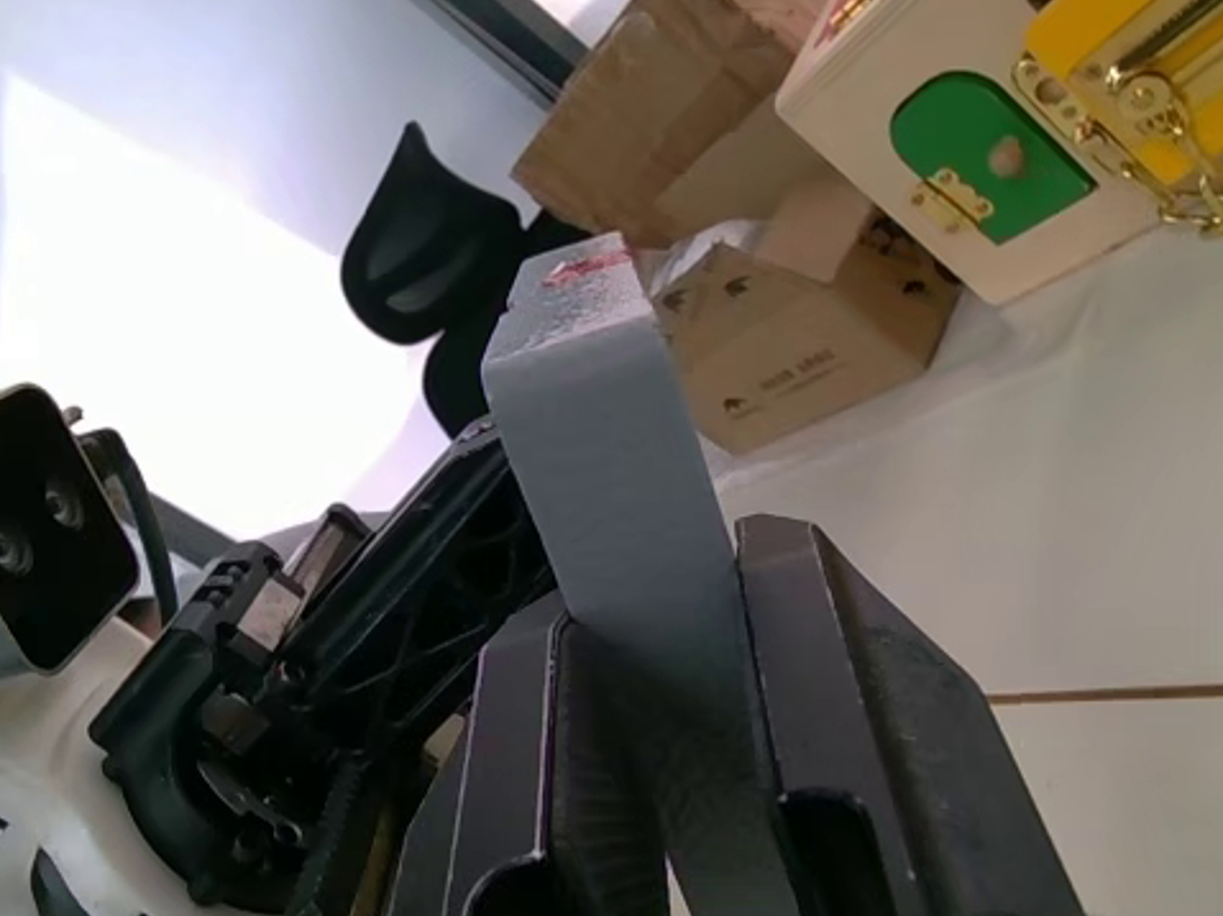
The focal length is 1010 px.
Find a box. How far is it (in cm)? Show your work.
Location: (812, 310)
Edges: (761, 223), (851, 404)
Span in pixels = sqrt((851 - 761)^2 + (404 - 223)^2) = 202 px
True span ≈ 9.9 cm
Distance = focal length * true span / span in pixels = 1010 * 9.9 / 202 = 49.5 cm
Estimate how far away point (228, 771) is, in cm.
15.5
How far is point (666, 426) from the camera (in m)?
0.085
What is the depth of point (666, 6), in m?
0.520
